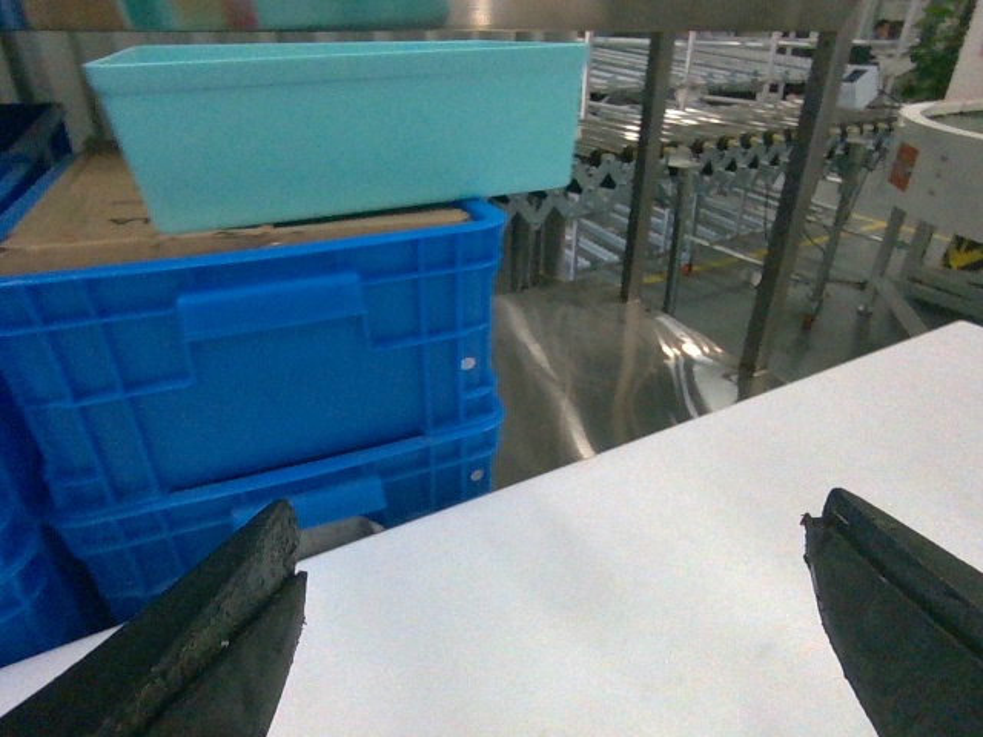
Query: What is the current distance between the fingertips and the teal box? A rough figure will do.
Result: 41 centimetres.
